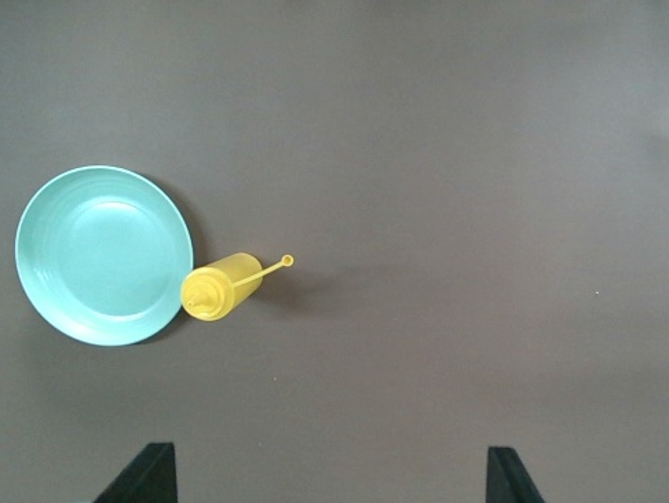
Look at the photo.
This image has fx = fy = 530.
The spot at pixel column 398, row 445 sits 0.61 meters from the camera.
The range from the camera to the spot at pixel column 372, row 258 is 0.60 meters.
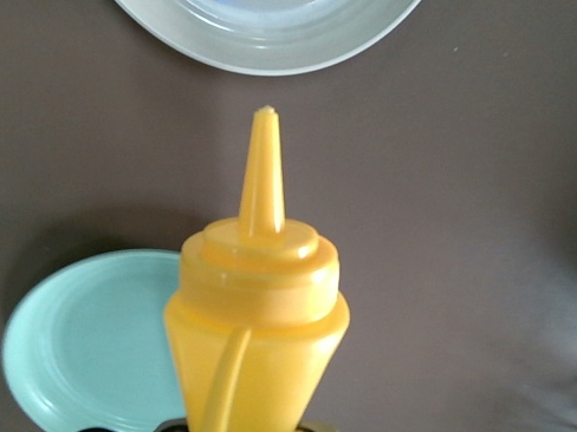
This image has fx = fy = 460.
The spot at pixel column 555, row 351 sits 0.40 meters from the camera.
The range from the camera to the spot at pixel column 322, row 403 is 0.39 meters.
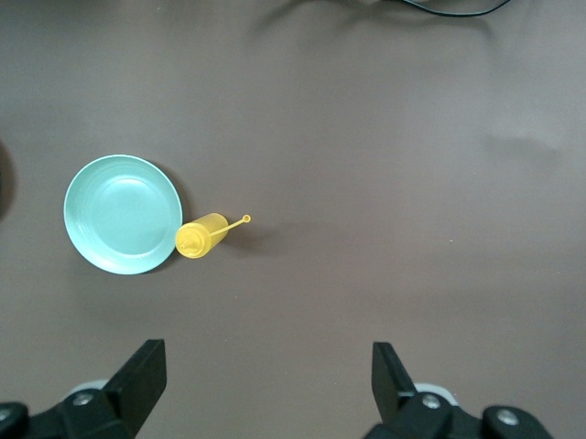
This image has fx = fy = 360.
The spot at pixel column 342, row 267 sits 0.61 meters from the camera.
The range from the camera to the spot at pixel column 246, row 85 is 0.57 meters.
